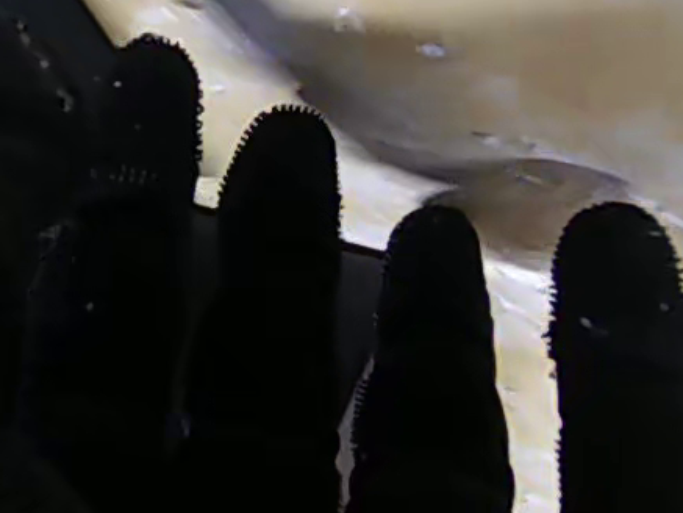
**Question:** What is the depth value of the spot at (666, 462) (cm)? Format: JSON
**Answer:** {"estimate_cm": 12.2}

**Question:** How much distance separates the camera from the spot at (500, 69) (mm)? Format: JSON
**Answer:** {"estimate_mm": 129}

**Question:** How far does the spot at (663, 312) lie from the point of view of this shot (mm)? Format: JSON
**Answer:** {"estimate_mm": 126}

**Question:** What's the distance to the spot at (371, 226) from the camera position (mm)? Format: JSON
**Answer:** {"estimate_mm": 178}

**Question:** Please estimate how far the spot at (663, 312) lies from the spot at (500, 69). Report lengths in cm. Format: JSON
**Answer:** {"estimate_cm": 4.0}

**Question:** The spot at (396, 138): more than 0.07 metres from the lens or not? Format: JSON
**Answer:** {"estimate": true}

